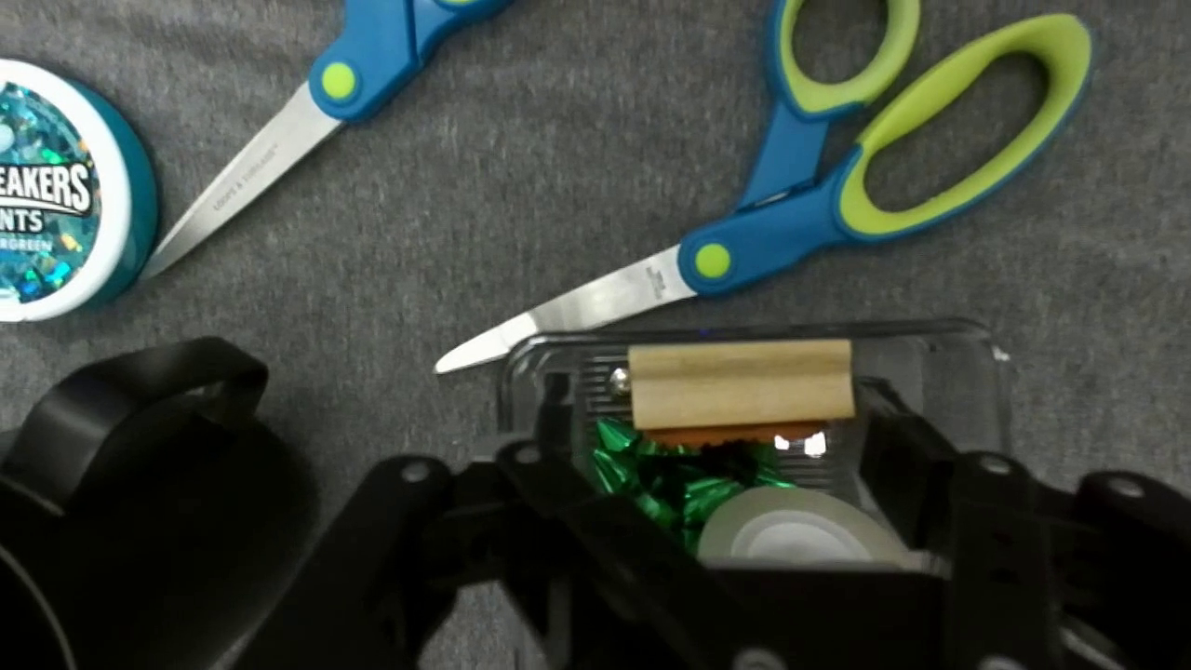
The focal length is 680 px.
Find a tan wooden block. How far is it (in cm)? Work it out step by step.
Position in the image: (742, 384)
Edges: (630, 388), (852, 376)
Span in the image = √((852 − 630)² + (388 − 376)²) = 222 px
Real span ≈ 5.2 cm
Distance = focal length × real span / span in the image = 680 × 5.2 / 222 = 15.9 cm
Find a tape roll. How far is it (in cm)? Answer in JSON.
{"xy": [801, 531], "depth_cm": 17.4}
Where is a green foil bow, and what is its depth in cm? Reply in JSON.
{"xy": [689, 489], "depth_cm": 19.4}
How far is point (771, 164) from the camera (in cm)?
19.5
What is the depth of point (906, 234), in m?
0.195
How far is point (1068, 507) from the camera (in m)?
0.117
